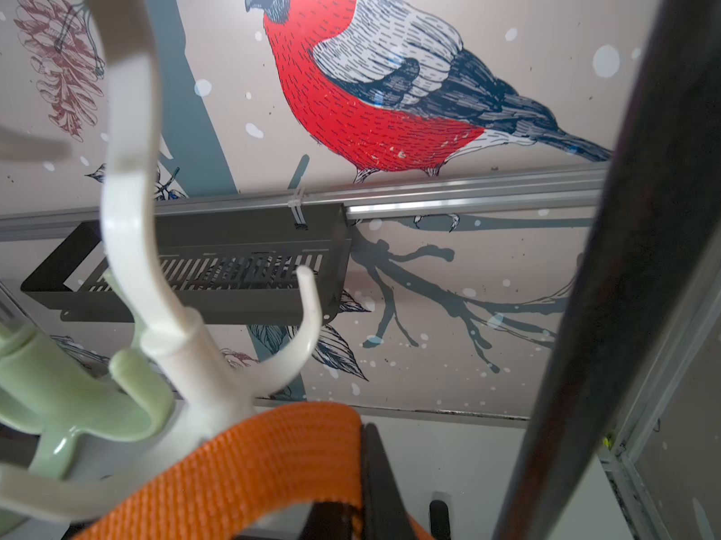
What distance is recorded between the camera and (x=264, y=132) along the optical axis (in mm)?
394

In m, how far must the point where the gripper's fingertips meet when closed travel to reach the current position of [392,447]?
0.511

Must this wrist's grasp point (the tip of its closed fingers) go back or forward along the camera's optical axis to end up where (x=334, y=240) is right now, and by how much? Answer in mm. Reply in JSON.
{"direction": "forward", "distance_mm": 232}

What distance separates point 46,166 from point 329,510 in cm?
67.2

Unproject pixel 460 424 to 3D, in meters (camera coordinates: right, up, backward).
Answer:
(0.182, -0.262, -0.556)

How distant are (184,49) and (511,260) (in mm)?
486

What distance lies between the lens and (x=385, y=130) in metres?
0.365

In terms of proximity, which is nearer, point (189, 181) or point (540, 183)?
point (540, 183)

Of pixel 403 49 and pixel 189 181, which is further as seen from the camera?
pixel 189 181

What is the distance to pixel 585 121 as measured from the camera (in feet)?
1.049

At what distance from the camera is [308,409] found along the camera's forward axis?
0.087 metres

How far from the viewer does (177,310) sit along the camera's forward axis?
0.075 metres

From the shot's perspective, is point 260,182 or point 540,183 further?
point 260,182

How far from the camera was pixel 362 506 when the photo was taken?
0.068 m

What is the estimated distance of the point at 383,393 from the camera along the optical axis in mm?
615

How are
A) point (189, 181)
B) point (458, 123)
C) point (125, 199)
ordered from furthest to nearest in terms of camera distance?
point (189, 181) > point (458, 123) > point (125, 199)

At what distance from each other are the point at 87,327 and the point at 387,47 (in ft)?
2.680

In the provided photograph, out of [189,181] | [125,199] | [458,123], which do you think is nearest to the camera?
[125,199]

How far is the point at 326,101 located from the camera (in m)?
0.362

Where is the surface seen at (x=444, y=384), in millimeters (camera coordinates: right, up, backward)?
(157, -200, -572)

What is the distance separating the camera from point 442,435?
545 mm

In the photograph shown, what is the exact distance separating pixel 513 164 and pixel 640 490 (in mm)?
525

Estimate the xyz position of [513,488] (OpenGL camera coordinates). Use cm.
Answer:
(5.0, -6.6, -10.0)

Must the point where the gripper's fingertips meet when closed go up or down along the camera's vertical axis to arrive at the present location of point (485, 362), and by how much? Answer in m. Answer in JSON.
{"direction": "down", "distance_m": 0.099}

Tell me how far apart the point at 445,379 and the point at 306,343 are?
0.509 meters

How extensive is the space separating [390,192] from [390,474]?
30.6cm

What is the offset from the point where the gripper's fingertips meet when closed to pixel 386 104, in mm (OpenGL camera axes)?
(31, 229, -255)
